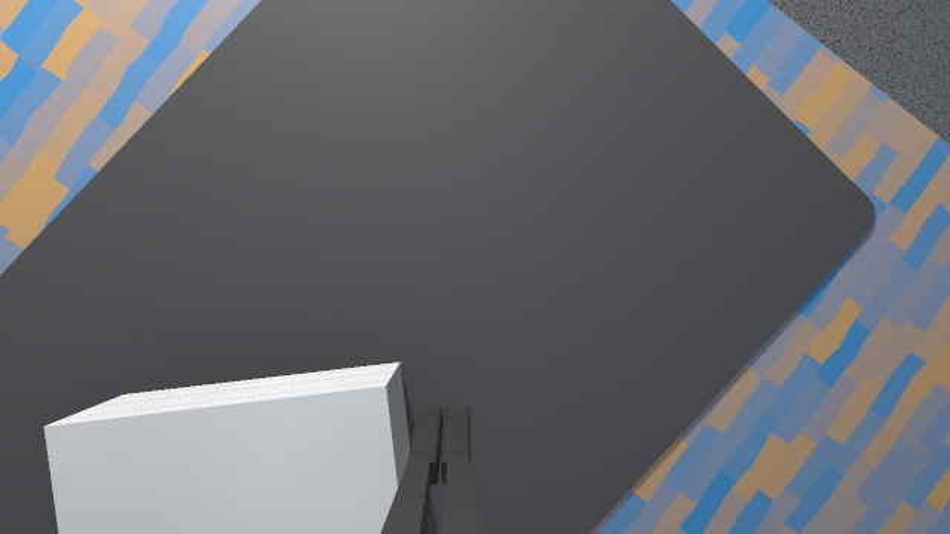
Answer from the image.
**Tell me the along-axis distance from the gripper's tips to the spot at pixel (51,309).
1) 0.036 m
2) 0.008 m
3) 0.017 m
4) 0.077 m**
1

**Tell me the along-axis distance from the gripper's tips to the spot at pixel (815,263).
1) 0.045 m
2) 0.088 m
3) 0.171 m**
1

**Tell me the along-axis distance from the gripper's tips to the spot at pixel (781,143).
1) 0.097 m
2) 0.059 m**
2

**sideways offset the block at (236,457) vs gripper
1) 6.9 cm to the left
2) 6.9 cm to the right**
1

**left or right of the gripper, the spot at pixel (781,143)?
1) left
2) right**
2

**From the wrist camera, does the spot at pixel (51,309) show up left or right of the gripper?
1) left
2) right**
1

